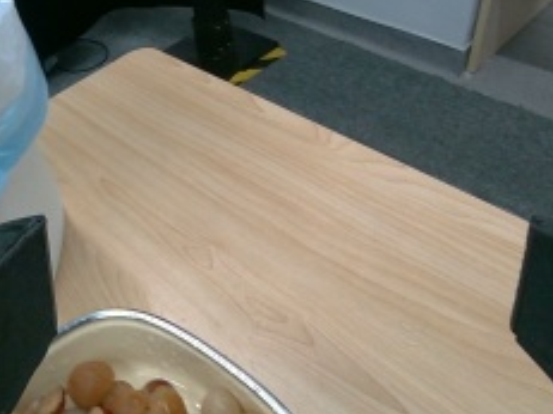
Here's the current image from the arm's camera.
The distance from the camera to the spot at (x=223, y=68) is 1693 millimetres.
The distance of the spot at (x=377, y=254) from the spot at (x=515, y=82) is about 1339 millimetres.
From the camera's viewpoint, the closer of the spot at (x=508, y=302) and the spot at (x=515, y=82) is the spot at (x=508, y=302).
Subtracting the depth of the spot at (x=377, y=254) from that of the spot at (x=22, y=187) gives -61 millimetres.
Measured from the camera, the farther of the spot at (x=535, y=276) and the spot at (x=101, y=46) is the spot at (x=101, y=46).
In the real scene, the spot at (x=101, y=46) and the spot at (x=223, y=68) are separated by 420 millimetres, point to point.
